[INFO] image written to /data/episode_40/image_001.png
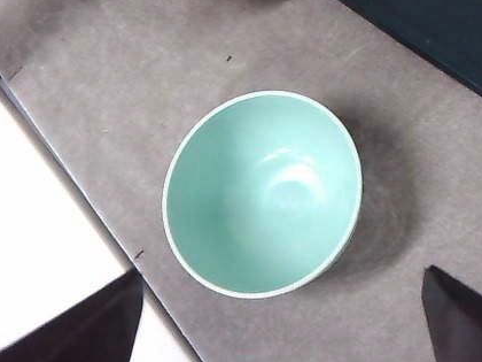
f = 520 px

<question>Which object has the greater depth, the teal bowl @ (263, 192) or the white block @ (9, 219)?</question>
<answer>The white block is more distant.</answer>
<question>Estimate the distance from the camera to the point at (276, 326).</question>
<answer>Depth: 32.6 cm.</answer>
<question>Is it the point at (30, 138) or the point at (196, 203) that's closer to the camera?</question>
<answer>The point at (196, 203) is closer to the camera.</answer>
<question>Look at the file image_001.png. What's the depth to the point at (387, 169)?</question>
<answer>Around 32.5 cm.</answer>
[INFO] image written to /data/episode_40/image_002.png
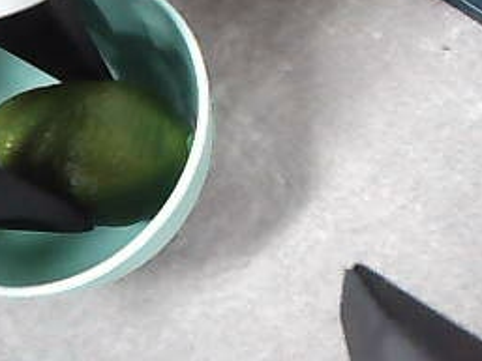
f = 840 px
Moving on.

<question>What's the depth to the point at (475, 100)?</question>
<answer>Depth: 32.1 cm.</answer>
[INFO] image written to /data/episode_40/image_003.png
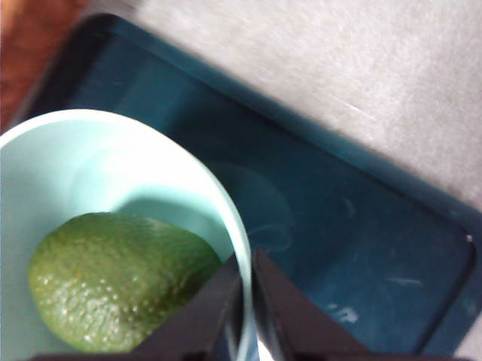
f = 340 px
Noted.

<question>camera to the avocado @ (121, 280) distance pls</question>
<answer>Depth: 11.7 cm.</answer>
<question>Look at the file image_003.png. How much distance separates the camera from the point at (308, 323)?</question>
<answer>I'd say 7.5 cm.</answer>
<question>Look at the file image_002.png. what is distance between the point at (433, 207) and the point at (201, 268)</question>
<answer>About 8.6 cm.</answer>
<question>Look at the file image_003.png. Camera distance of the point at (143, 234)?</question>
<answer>Maybe 12.7 cm.</answer>
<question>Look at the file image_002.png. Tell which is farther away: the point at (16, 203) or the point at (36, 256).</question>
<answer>The point at (36, 256) is further away.</answer>
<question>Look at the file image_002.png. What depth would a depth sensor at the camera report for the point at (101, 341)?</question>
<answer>That's 32.6 cm.</answer>
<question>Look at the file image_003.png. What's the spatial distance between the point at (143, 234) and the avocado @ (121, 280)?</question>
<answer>Looks like 1.8 cm.</answer>
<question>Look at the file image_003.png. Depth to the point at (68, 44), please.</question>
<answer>Depth: 21.5 cm.</answer>
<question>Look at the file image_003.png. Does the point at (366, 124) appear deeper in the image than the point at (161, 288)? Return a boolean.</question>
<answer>True</answer>
